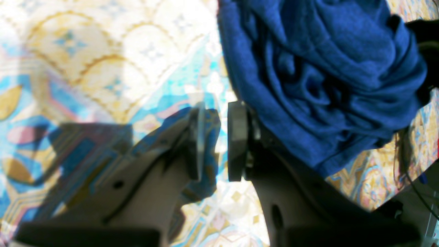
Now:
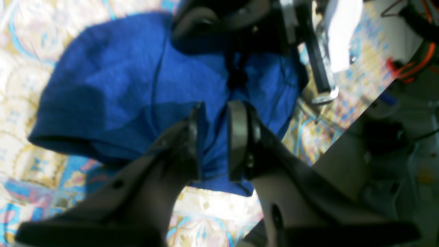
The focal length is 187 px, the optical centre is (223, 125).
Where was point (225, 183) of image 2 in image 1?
hidden
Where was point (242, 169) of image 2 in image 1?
on the gripper
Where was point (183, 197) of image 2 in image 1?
[238, 199]
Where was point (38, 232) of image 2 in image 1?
on the gripper
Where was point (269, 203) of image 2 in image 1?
on the gripper
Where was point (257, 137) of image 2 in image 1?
on the gripper
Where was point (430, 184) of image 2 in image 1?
out of view
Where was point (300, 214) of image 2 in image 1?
on the gripper
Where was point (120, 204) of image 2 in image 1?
on the gripper
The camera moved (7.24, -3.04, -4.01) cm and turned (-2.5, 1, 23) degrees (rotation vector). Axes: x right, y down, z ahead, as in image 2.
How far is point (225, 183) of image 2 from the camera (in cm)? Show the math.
Same point in image 1: hidden, so can't triangulate
Depth ~ 19.2 cm
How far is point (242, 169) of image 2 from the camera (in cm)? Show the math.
Same point in image 1: it moves with the camera, so can't triangulate
Depth ~ 9.9 cm
